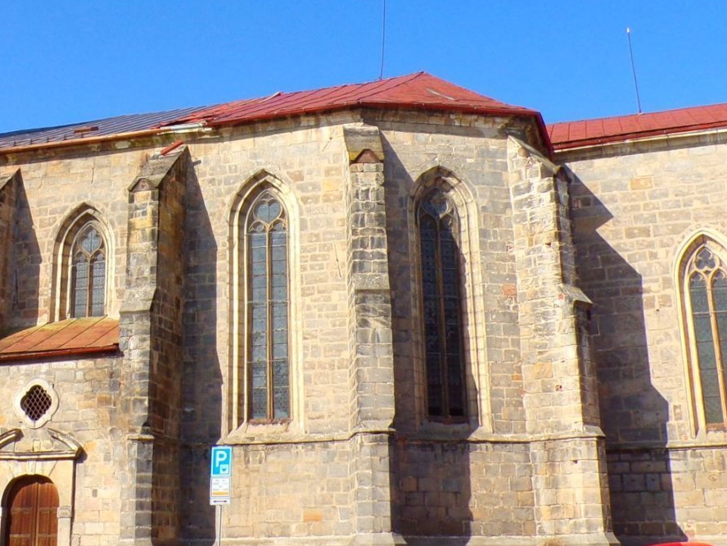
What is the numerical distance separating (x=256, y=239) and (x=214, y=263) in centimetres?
108

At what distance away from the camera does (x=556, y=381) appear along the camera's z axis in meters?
22.2

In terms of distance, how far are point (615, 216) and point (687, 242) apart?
166 cm

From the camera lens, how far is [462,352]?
22.9m

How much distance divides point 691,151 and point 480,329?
691cm

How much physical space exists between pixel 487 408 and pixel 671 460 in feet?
14.2

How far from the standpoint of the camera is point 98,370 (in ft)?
70.8

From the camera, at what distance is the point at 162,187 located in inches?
889

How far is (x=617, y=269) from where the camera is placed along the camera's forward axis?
982 inches

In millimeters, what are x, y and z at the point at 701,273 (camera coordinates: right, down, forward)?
(7512, -38, 24647)

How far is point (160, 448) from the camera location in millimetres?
21013

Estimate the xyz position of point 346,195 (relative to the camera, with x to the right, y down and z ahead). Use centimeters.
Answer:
(-38, -166, 2254)

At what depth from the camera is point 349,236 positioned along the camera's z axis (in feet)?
72.0

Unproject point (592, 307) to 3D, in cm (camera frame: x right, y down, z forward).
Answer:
(489, 70, 2360)

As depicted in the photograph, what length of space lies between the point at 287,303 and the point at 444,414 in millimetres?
4017

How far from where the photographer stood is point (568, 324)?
2216cm

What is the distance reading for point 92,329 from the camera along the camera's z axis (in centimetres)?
2316

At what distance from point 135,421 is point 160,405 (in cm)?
76
